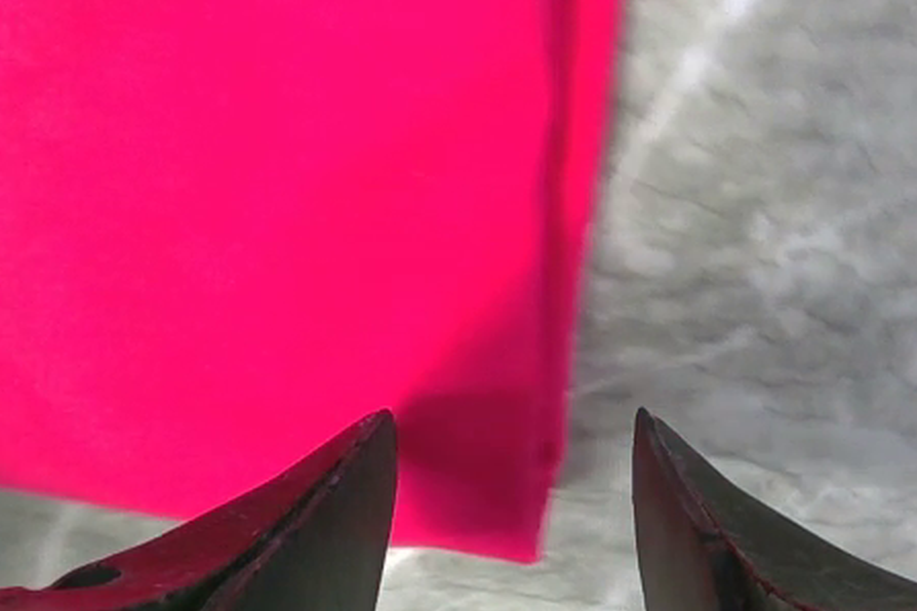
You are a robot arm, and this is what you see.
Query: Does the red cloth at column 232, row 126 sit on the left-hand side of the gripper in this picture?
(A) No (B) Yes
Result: B
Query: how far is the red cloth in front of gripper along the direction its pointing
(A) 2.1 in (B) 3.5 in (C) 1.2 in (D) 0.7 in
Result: A
